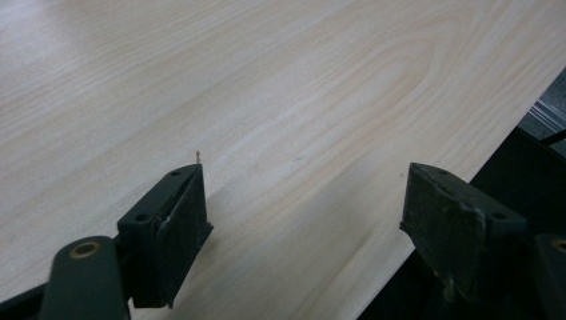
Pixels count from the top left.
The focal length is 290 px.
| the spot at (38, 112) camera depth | 11.9 cm. |
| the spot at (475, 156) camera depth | 13.8 cm. |
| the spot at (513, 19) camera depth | 18.2 cm. |
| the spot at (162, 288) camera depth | 6.6 cm. |
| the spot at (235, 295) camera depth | 10.3 cm. |
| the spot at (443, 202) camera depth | 7.5 cm. |
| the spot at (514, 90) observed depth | 15.8 cm. |
